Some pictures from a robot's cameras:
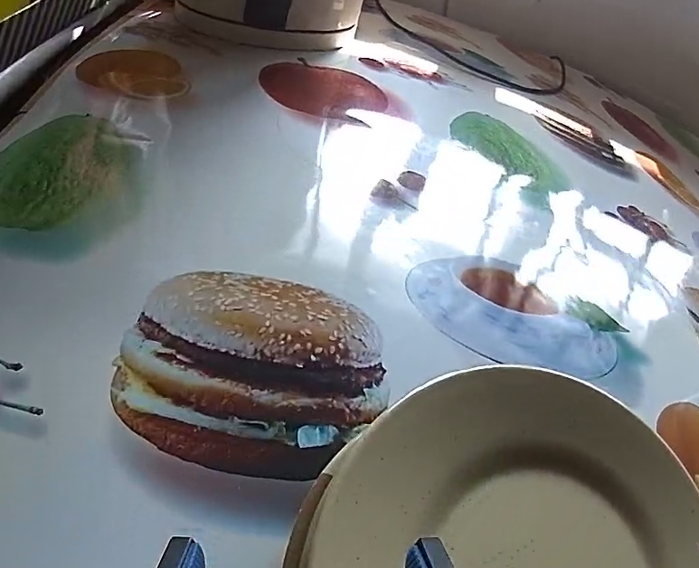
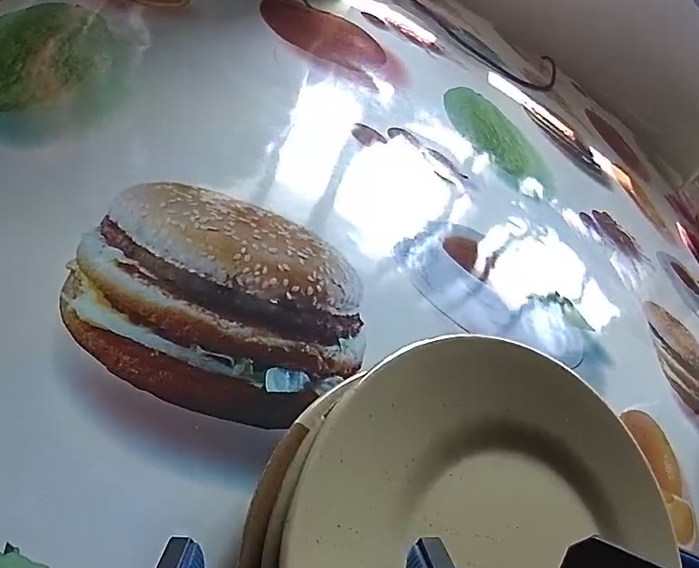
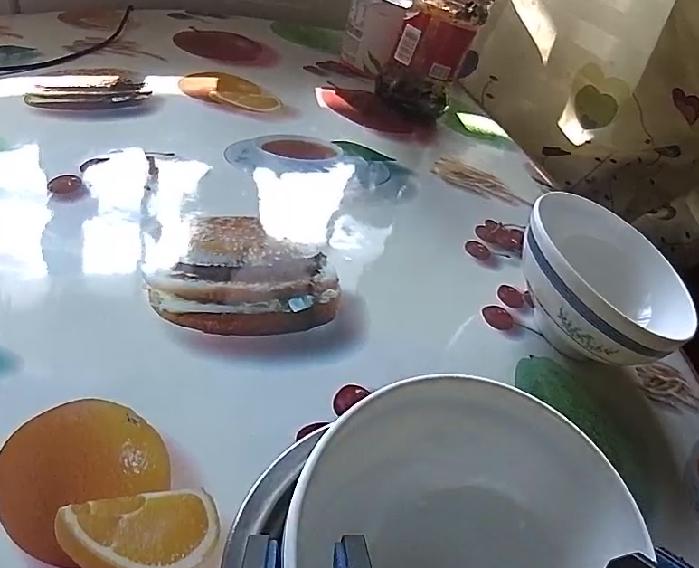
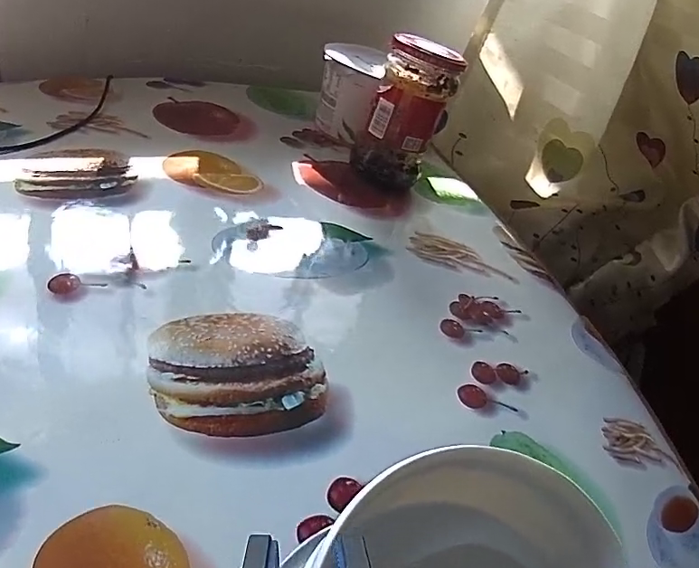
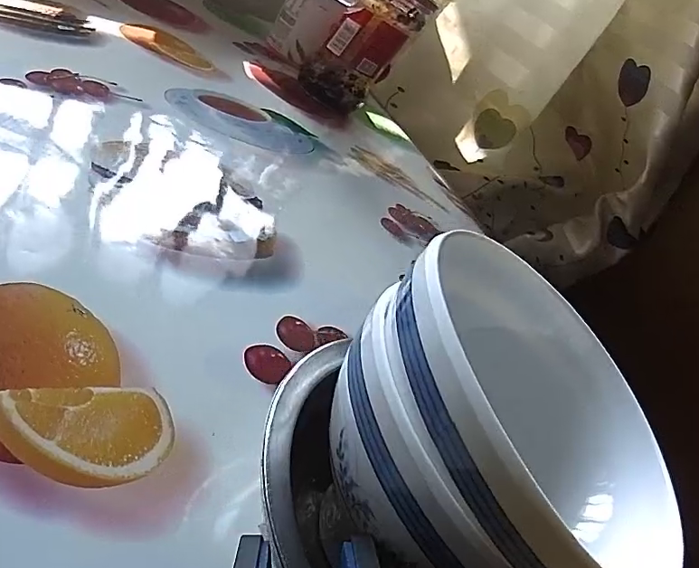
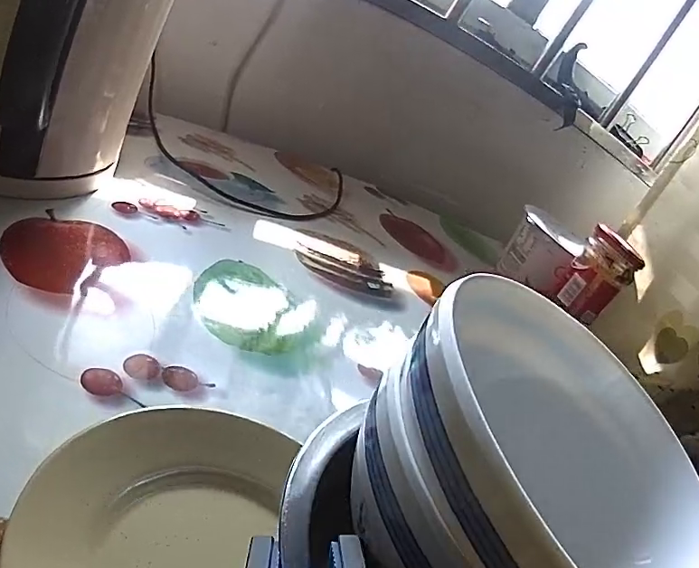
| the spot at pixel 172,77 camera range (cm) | 57 |
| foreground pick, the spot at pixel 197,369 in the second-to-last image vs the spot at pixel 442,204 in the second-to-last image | spot at pixel 197,369 in the second-to-last image |
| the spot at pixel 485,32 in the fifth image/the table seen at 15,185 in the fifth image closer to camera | table seen at 15,185 in the fifth image |
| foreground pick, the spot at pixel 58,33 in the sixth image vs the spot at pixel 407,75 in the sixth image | spot at pixel 58,33 in the sixth image |
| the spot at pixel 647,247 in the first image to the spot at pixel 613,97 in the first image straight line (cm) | 33 |
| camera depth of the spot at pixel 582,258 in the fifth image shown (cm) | 69 |
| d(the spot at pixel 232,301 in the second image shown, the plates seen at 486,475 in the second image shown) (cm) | 9 |
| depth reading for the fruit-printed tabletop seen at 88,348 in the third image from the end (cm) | 26 |
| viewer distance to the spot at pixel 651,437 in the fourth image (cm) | 36 |
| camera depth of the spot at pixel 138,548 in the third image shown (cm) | 15 |
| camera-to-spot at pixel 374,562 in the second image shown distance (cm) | 11 |
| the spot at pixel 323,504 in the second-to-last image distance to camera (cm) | 12 |
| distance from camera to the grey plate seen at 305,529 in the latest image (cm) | 11 |
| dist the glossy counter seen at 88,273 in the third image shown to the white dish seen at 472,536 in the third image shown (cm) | 19 |
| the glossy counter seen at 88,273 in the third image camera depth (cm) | 23 |
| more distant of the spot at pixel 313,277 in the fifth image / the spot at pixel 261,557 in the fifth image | spot at pixel 313,277 in the fifth image |
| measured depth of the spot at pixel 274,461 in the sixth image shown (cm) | 21 |
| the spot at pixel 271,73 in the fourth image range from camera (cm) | 64 |
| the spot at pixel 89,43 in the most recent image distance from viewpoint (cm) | 29 |
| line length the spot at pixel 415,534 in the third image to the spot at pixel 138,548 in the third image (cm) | 9 |
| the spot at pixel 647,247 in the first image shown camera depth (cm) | 34 |
